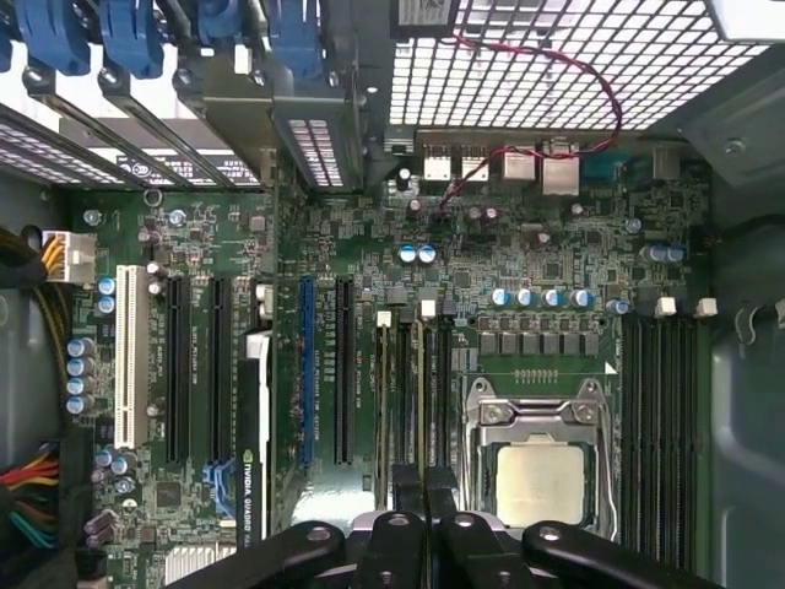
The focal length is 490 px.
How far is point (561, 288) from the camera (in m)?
0.245
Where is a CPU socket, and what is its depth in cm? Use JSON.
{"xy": [536, 480], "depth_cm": 23.6}
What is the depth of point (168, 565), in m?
0.228
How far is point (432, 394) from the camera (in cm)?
24.1
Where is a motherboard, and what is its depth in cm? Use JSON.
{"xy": [515, 263], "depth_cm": 24.5}
